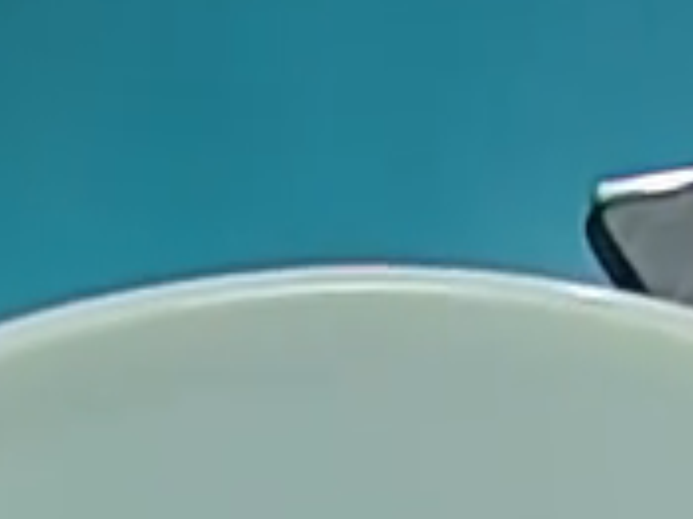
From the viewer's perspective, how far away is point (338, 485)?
0.881m

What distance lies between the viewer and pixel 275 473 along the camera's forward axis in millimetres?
872

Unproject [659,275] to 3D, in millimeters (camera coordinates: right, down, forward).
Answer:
(134, 7, 1018)

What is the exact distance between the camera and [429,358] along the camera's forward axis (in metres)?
0.850

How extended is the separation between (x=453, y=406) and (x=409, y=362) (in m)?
0.026

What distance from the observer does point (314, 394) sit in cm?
85.4

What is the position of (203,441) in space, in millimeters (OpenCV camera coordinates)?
(-51, 65, 860)

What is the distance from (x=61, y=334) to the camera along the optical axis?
0.837 metres

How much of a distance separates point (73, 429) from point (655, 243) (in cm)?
29.0

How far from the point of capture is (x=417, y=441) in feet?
2.867

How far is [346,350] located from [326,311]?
1.9 cm

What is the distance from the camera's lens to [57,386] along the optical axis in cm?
84.1

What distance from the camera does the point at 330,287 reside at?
842 mm

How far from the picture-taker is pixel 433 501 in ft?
2.932

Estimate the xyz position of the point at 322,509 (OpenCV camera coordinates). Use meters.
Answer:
(-0.009, 0.092, 0.887)
